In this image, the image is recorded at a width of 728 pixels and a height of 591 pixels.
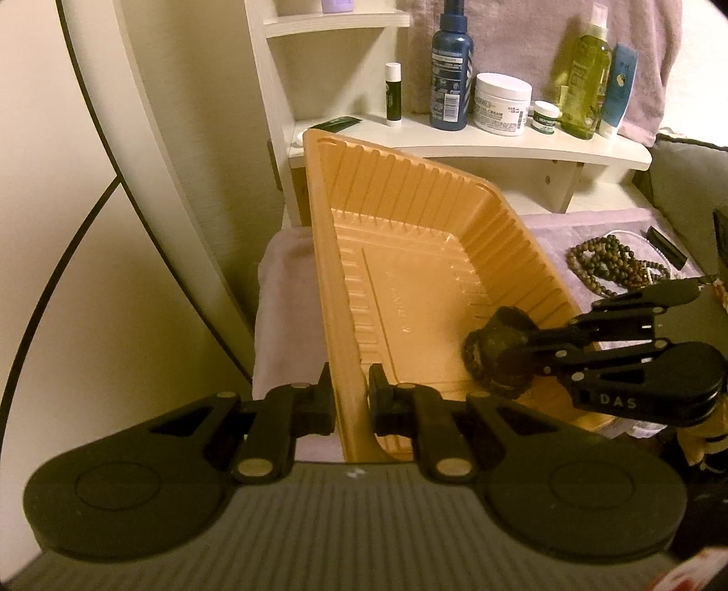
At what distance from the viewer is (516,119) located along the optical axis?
0.999 ft

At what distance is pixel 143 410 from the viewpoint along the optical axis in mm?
352

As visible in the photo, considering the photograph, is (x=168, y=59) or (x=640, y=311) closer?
(x=640, y=311)

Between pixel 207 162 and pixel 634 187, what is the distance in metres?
0.713

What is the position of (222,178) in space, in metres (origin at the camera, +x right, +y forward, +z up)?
(-0.189, 0.429, 0.155)

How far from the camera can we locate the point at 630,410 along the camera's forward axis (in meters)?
0.113

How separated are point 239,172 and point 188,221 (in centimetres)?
9.7

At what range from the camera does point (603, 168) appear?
0.430 metres

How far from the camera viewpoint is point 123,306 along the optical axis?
0.340 m

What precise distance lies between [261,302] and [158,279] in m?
0.218

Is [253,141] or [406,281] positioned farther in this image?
[253,141]

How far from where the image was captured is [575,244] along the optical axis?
348 mm

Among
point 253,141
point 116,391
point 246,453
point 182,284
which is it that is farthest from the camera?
point 182,284

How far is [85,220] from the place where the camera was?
0.887ft

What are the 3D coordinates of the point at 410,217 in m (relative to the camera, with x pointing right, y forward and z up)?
(0.053, 0.336, 0.074)

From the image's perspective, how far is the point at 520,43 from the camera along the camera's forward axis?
27.9cm

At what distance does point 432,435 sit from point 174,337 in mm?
494
